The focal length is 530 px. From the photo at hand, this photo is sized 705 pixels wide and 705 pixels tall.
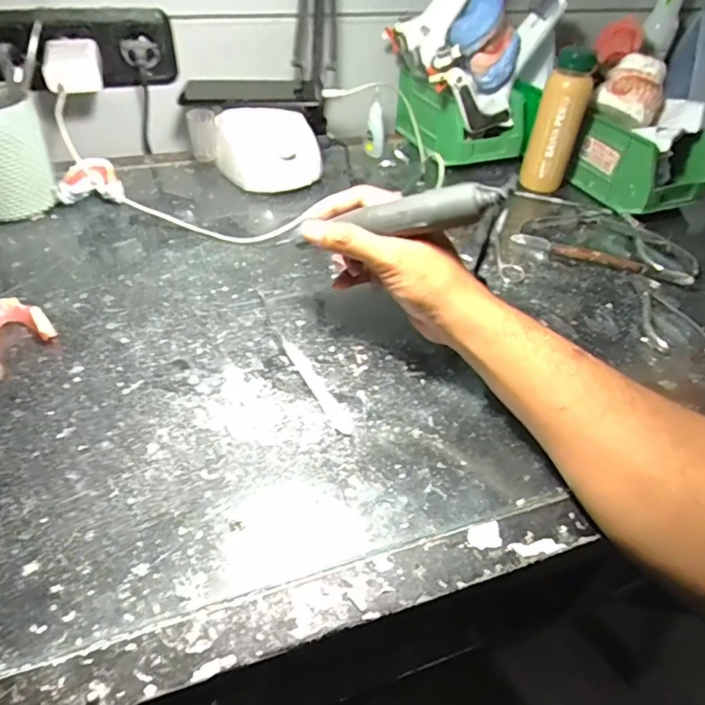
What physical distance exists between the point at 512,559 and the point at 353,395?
0.506 ft

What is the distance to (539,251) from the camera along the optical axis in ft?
1.82

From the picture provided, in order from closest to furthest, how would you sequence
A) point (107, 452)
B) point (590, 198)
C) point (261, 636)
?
1. point (261, 636)
2. point (107, 452)
3. point (590, 198)

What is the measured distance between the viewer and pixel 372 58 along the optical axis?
2.411 feet

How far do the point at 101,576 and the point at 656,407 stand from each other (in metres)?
0.33

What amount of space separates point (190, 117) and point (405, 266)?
40.3 cm

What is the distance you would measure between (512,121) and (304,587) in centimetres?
62.8

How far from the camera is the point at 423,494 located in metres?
0.34

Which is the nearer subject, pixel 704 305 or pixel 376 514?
pixel 376 514

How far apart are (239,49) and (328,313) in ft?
1.27

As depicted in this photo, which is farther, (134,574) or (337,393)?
(337,393)

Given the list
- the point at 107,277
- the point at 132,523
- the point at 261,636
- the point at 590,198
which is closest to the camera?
the point at 261,636

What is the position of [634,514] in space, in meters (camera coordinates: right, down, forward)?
(0.156, 0.089, 0.294)

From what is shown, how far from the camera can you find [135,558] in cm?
29.7

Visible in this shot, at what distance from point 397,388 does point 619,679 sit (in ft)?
2.90

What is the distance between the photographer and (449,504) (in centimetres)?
33.3

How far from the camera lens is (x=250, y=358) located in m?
0.42

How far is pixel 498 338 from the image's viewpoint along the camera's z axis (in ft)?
1.13

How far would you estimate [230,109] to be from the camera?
0.60 m

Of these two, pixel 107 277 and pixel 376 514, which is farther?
pixel 107 277

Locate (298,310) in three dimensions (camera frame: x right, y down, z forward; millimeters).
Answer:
(-47, -37, 466)

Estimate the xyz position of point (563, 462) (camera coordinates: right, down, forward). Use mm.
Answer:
(130, 67, 326)

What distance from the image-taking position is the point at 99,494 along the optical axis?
32.5 cm
